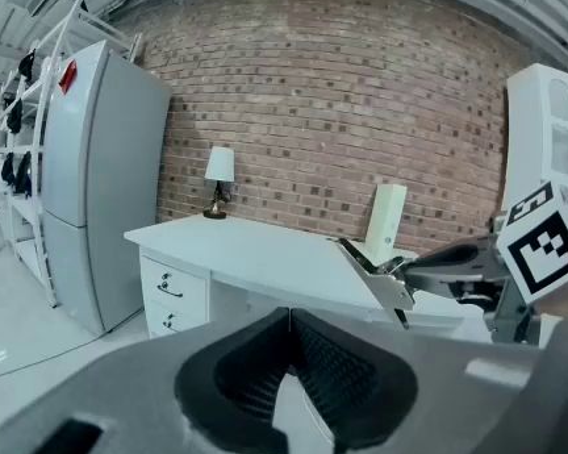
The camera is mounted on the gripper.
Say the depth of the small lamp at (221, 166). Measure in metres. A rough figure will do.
That's 0.97 m.
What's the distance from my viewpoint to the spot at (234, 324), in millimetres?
Close to 88 mm.
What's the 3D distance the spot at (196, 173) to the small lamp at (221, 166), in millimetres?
Estimated: 293 mm.
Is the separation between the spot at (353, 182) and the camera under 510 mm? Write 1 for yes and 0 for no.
0
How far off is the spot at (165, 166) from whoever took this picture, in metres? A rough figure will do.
It's roughly 1.19 m from the lens.
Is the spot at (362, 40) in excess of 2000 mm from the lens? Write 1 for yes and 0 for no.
0
